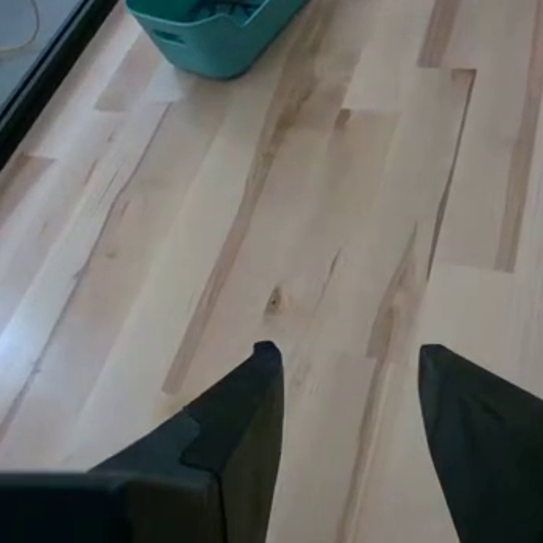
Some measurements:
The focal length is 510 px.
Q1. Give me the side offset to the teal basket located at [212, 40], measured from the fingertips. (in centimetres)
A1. left by 7.9

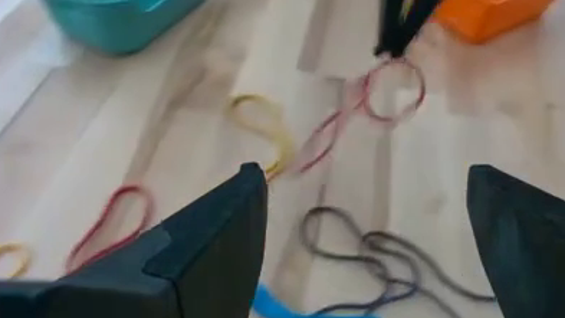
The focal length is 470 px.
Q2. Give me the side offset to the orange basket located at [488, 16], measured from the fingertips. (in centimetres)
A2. right by 13.5

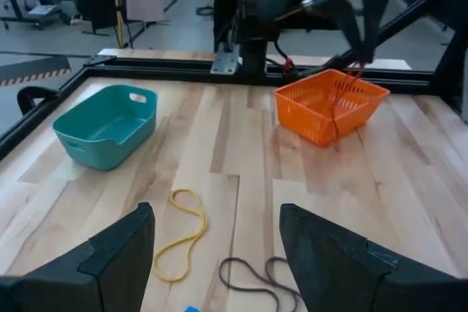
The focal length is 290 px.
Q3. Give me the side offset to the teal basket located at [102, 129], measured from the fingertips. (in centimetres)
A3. left by 16.3

